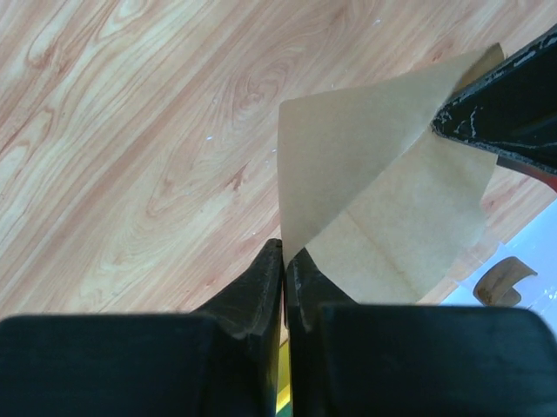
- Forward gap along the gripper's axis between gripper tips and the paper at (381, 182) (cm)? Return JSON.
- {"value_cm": 2.8}
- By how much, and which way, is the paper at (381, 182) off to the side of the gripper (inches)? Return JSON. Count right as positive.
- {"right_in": 1.9}
